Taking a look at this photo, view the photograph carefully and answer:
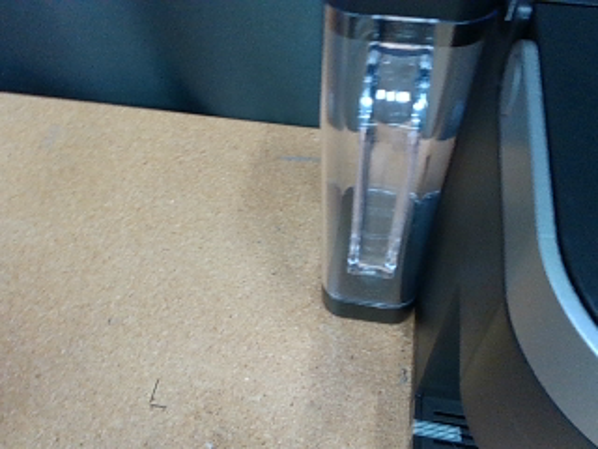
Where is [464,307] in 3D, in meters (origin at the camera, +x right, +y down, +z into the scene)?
(0.069, 0.037, 0.254)

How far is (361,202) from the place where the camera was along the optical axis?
282mm

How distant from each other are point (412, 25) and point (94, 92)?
0.506m

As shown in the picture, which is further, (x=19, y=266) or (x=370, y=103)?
(x=19, y=266)

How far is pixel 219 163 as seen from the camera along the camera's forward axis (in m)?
0.579

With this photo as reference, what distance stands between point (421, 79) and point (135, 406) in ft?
1.095

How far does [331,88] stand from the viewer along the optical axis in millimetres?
283

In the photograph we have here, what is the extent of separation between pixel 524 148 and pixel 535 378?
71 millimetres

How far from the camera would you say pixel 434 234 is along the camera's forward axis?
1.215 ft

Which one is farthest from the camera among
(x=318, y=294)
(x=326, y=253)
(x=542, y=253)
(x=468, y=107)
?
(x=318, y=294)

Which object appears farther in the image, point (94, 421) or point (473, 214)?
point (94, 421)

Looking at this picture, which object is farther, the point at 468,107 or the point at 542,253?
the point at 468,107

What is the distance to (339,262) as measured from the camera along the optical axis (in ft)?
1.367

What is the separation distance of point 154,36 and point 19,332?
0.301 m

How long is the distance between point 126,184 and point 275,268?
0.593 feet

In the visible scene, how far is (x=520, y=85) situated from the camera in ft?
0.661

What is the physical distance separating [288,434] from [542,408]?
0.933 feet

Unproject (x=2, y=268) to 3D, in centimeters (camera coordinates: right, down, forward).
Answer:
(-27.2, 4.0, 51.4)

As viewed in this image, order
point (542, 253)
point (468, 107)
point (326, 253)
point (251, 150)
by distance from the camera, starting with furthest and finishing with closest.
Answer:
point (251, 150) > point (326, 253) > point (468, 107) > point (542, 253)

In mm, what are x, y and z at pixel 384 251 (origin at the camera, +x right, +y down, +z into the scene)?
(41, 15, 312)

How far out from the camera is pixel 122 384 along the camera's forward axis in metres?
0.449

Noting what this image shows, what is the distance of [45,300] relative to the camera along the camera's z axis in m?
0.495

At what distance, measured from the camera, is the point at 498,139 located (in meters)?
0.223
